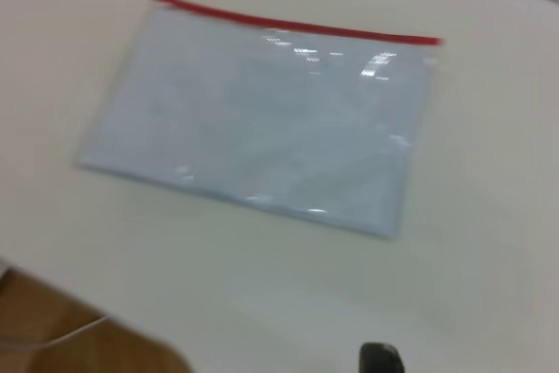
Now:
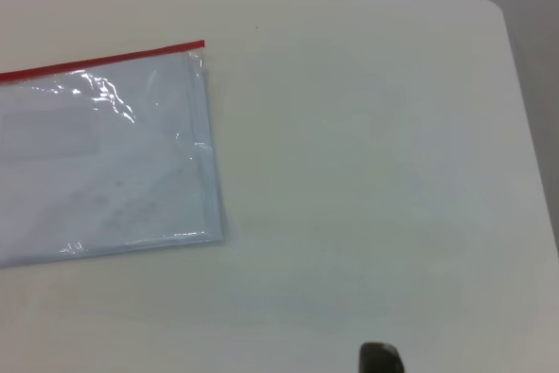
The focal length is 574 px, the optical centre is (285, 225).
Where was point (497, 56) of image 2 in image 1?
out of view
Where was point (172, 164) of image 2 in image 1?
[370, 152]
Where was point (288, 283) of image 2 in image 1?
[443, 306]
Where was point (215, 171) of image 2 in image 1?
[408, 173]
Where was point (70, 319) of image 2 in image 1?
[240, 261]
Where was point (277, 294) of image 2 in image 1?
[428, 313]
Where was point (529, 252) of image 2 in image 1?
out of view
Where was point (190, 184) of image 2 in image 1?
[381, 177]
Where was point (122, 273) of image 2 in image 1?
[295, 237]
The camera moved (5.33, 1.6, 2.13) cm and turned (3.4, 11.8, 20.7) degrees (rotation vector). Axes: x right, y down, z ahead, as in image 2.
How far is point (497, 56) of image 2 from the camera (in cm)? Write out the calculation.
In image 1: out of view, so can't triangulate
Depth ≈ 65.4 cm
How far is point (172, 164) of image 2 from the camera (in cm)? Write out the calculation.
In image 1: (370, 152)
Lens distortion: small
Corrected for the turn = (370, 152) rotated by (-3.4, -11.8, -20.7) degrees = (229, 182)
Shift in x = 229 - 172 = 57 px
Pixels from centre = 229 - 285 = -56 px
Depth = (focal length * move right - pixels from centre * move ahead) / shift = (574 * 5.33 - (-56) * 2.13) / 57 = (3059.42 - (-119.28)) / 57 = 3178.7 / 57 = 55.8 cm
